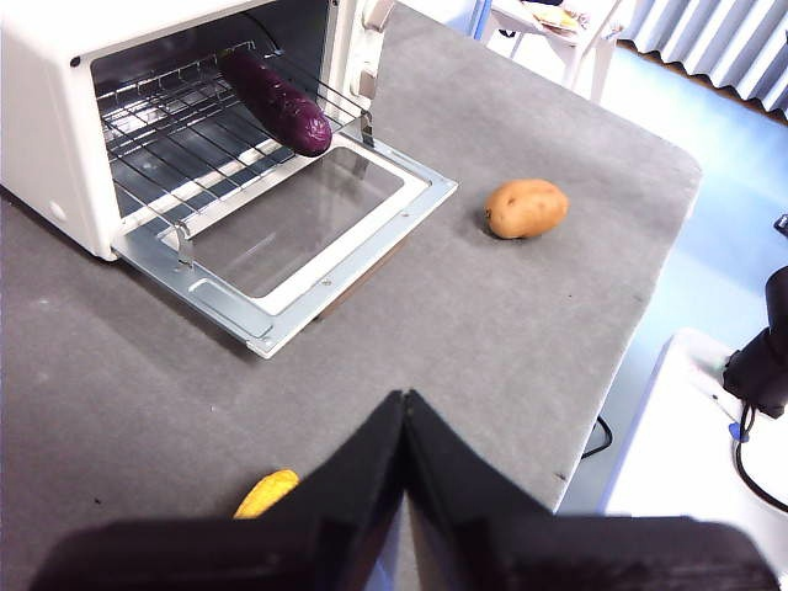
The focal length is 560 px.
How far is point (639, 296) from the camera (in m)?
0.598
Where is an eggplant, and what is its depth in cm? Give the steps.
Position in the image: (291, 117)
Edges: (258, 119), (292, 85)
Size in pixels = √((292 - 258)² + (119 - 85)²) = 48 px
True size ≈ 4.3 cm
Depth = focal length · true size / size in pixels = 560 · 4.3 / 48 = 50.2 cm
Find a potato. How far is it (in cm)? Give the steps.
Position in the image: (523, 208)
Edges: (485, 210), (567, 205)
Size in pixels = √((567 - 485)² + (210 - 205)²) = 82 px
True size ≈ 8.8 cm
Depth = focal length · true size / size in pixels = 560 · 8.8 / 82 = 60.1 cm
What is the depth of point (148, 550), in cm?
5.3
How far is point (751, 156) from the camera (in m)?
2.579
